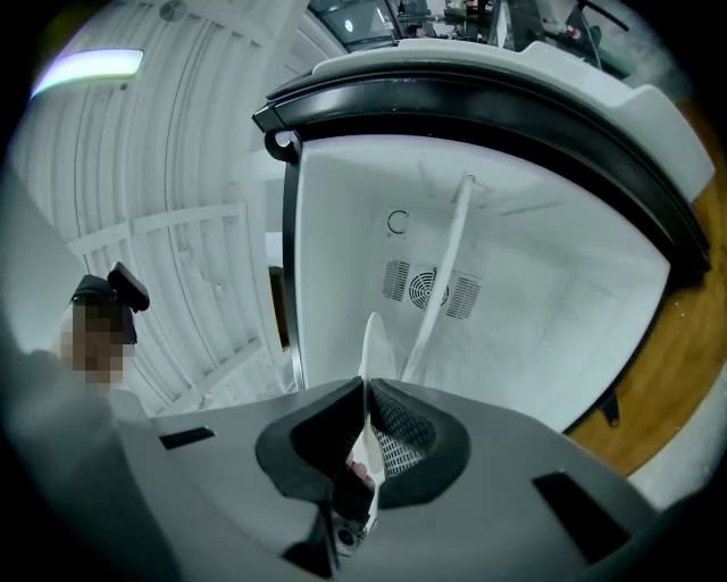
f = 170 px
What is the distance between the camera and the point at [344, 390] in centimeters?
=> 8.6
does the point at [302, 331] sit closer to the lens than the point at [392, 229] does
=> yep
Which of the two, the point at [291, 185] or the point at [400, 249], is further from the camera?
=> point at [400, 249]
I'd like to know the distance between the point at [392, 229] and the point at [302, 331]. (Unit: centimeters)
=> 25.5
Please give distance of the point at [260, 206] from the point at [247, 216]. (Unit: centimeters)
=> 30.4
